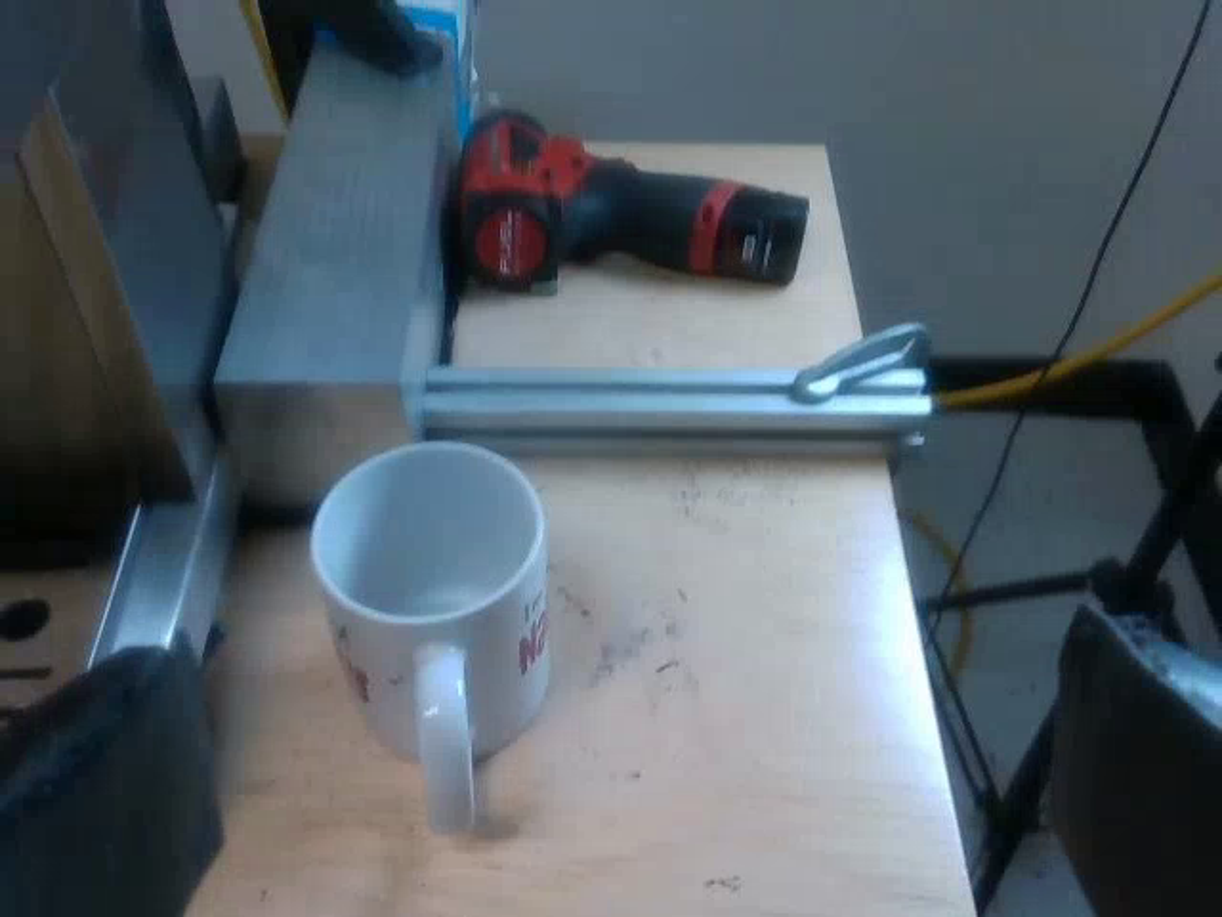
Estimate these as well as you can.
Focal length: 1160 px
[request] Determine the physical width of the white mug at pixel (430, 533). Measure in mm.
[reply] 75
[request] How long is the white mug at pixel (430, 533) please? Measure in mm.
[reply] 122
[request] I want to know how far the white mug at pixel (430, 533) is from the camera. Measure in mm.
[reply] 461
